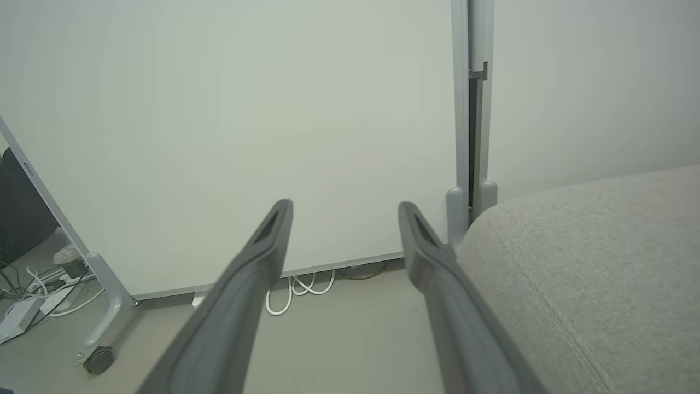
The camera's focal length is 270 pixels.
What distance is there between pixel <117, 135> and pixel <451, 87>? Give it in mm. 692 millimetres
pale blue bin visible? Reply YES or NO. NO
What's the depth of pixel <124, 218> in this frame? Give it in mm. 631 millimetres
